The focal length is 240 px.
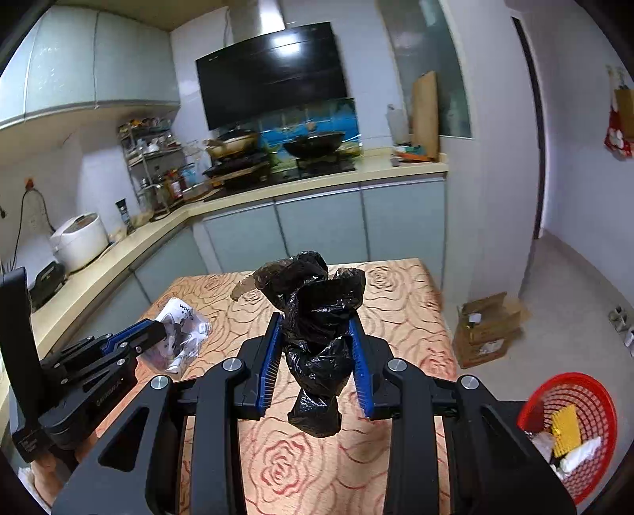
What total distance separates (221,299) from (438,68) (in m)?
1.091

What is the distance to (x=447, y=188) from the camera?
2.946ft

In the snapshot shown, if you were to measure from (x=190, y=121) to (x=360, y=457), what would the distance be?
1783mm

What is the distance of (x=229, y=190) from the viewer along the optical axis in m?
1.138

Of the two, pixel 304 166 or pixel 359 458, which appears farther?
pixel 304 166

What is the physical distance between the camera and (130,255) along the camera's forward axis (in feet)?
2.136

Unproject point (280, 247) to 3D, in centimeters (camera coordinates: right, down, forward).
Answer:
(-15.7, -5.6, 109.1)

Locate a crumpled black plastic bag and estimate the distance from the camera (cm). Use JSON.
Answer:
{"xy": [313, 313], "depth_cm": 11.3}

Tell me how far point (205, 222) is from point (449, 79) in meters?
1.200

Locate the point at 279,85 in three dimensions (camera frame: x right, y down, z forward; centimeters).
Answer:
(-19.6, -97.3, 109.8)

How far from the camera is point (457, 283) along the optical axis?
0.969 meters

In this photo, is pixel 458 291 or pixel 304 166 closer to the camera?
pixel 458 291

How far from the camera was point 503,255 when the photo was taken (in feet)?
2.476

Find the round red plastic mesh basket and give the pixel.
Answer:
(571, 432)

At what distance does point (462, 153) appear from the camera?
2.297 feet

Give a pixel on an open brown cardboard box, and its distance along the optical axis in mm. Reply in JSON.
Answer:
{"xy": [486, 331], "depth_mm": 757}

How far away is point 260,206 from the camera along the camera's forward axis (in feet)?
3.301

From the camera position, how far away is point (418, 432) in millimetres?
48

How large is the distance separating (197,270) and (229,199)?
1.253ft

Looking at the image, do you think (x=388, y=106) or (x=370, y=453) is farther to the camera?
(x=388, y=106)
